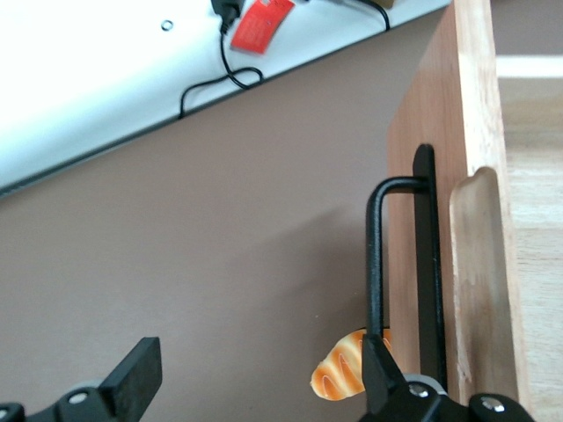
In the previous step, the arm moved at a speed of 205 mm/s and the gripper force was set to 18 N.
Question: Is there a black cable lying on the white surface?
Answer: Yes, a black cable lies on the white surface.

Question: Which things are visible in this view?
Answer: The view contains a wooden drawer with a black handle, black gripper fingers, a bread-like item, a white surface, a red object and black cables.

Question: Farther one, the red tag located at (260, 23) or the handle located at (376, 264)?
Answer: red tag

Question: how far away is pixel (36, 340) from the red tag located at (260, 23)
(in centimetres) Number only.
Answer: 53.9

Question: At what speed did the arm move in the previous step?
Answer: The arm moved at a speed of 205 mm/s.

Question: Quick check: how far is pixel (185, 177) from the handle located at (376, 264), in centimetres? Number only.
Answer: 35.8

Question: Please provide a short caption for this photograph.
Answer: Robot gripper beside a wooden drawer

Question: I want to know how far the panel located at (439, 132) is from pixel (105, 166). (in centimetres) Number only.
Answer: 45.9

